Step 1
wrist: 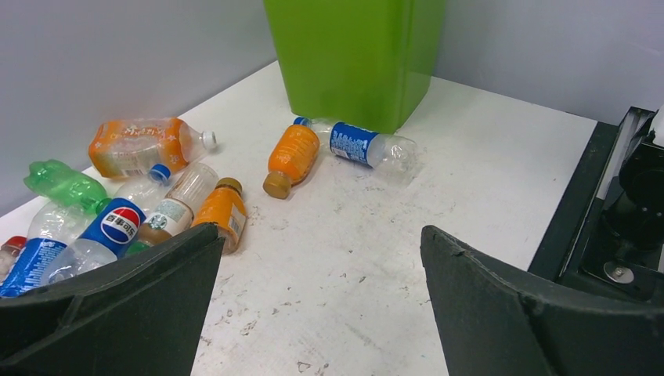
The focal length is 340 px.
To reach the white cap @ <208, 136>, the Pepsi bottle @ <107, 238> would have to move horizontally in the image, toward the right.
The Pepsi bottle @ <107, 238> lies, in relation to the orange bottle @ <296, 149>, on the left side of it in the image.
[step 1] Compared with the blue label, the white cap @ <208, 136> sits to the left in the photo.
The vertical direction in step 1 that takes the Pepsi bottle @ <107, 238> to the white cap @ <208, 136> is up.
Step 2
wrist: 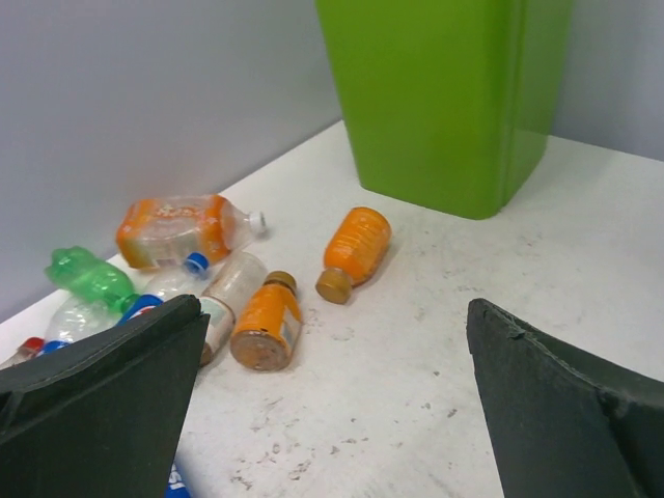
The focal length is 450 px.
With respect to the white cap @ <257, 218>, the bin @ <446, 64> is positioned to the right in the frame.
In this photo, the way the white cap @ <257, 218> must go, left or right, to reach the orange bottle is right.
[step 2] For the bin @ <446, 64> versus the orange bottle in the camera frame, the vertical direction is up.
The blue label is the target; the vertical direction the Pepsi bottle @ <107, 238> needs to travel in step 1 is up.
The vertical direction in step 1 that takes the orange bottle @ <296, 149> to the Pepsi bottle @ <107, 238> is down.
